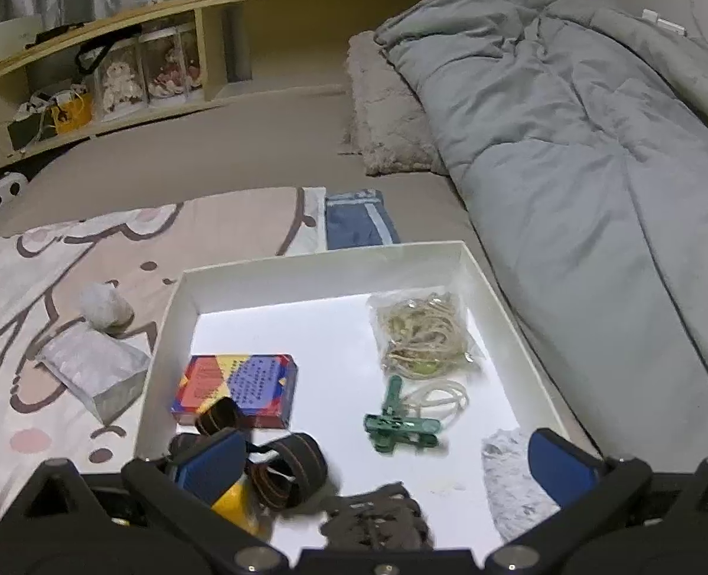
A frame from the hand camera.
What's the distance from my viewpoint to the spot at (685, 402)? Around 8.7 inches
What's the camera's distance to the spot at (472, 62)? Around 23.3 inches
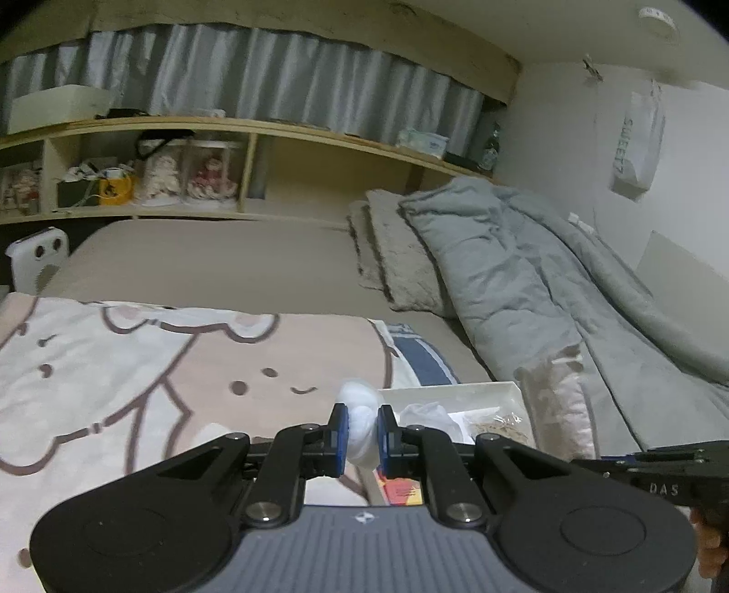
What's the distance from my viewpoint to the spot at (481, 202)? Around 30.0 inches
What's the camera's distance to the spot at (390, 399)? Around 16.3 inches
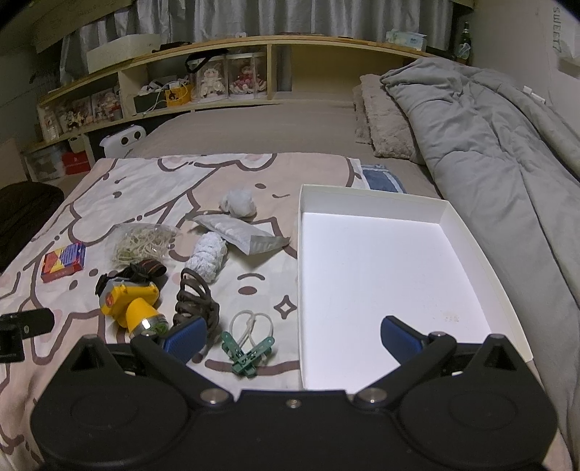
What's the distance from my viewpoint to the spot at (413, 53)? Around 31.6 inches
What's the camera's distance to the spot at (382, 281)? Around 13.8 inches
